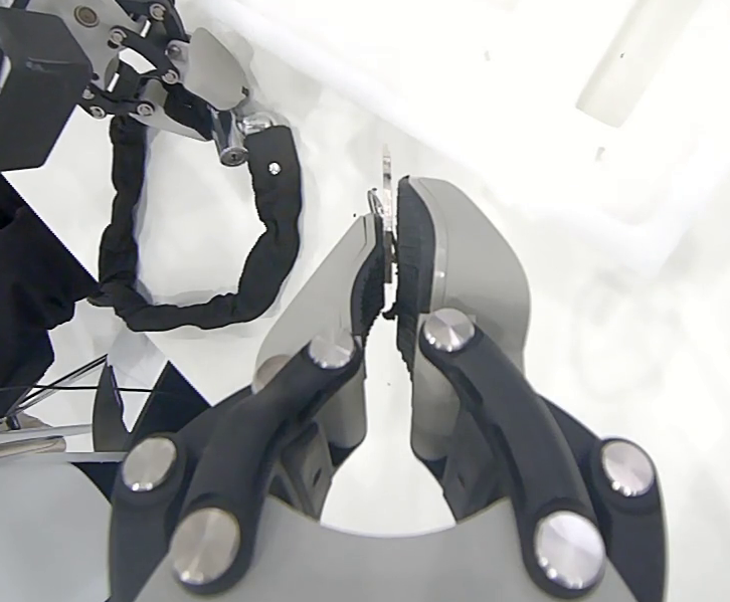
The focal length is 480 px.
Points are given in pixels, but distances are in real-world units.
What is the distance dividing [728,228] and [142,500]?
0.257 meters

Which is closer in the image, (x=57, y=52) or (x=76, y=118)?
(x=57, y=52)

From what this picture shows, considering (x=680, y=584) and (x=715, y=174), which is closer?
(x=715, y=174)

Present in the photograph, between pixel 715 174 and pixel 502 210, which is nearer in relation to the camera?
pixel 715 174

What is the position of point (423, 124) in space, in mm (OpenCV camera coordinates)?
(28, -90, 237)

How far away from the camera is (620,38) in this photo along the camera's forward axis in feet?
0.619

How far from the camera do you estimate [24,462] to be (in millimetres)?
511

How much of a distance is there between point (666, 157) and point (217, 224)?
302mm

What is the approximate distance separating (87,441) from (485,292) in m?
1.381

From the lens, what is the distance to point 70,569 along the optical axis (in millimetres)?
446

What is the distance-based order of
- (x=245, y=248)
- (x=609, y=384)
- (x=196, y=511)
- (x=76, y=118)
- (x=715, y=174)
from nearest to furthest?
1. (x=196, y=511)
2. (x=715, y=174)
3. (x=609, y=384)
4. (x=245, y=248)
5. (x=76, y=118)

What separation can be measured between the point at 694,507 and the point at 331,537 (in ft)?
0.897

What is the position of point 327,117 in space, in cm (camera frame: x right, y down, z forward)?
(-2.8, -11.8, 30.2)

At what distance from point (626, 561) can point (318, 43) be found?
26.6 centimetres

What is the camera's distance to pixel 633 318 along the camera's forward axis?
0.247m

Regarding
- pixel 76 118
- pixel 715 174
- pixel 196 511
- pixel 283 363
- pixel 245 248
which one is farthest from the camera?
pixel 76 118

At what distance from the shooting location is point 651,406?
0.255 m

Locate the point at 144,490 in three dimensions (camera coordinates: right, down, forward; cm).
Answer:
(-3.2, 2.7, 7.6)

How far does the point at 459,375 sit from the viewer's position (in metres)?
0.085

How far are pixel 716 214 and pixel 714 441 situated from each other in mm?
118

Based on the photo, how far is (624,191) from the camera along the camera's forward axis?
0.662 ft

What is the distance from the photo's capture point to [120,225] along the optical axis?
0.399 m

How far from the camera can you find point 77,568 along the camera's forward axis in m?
0.451
